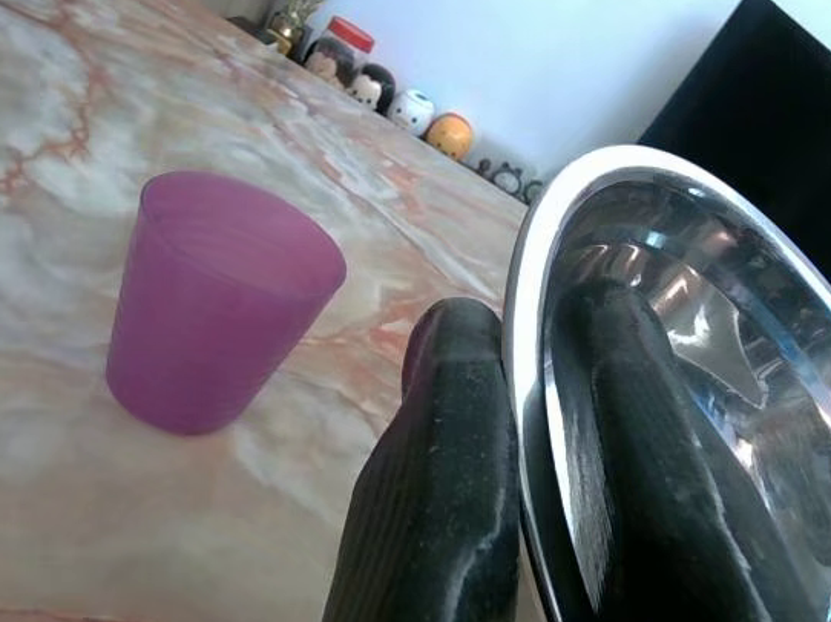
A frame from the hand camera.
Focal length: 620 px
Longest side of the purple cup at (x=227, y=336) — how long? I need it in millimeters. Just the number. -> 100
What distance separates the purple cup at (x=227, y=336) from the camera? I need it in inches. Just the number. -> 8.3
